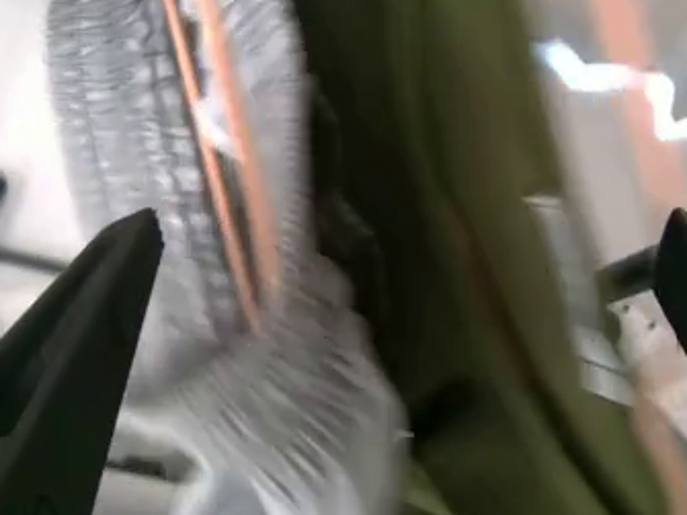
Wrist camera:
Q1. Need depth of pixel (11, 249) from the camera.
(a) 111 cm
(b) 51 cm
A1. a

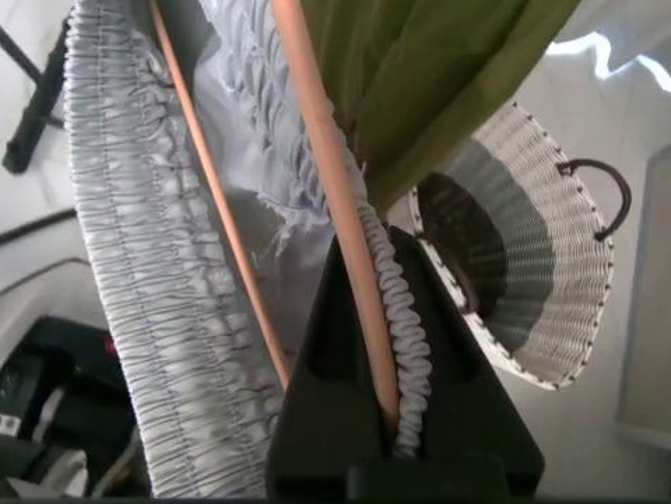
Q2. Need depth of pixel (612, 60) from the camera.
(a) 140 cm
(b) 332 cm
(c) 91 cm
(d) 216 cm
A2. a

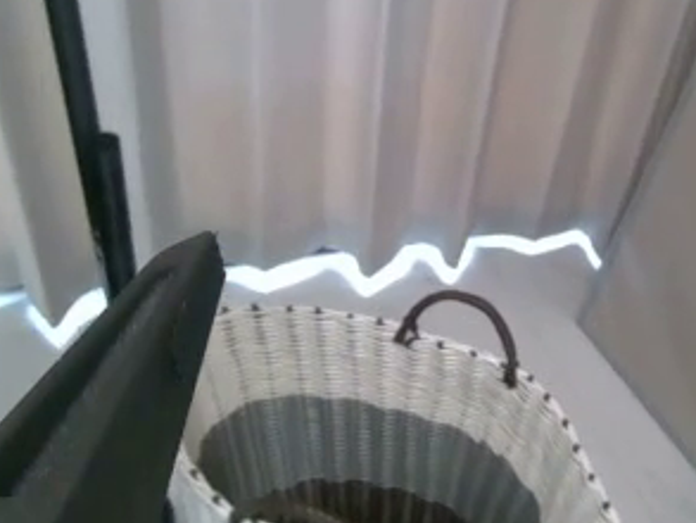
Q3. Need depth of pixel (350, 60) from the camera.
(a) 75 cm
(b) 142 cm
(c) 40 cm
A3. b

